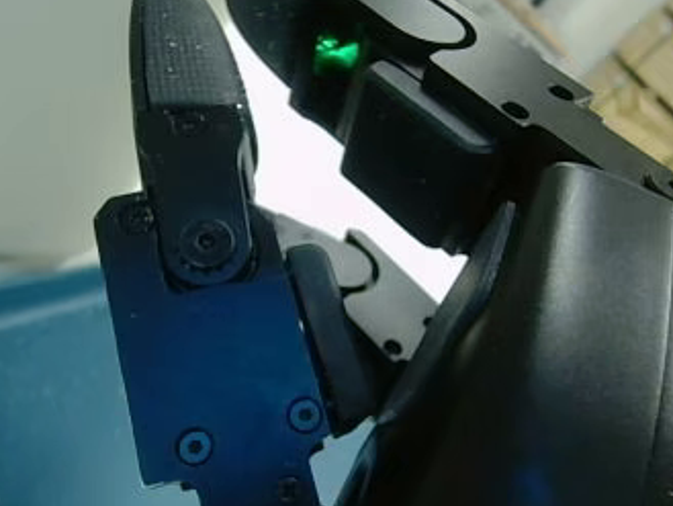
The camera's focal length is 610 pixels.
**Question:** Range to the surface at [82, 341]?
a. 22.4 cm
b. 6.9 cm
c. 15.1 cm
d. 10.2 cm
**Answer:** a.

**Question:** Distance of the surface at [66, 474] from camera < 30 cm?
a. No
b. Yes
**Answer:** b.

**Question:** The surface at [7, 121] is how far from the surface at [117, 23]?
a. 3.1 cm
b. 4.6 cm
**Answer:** b.

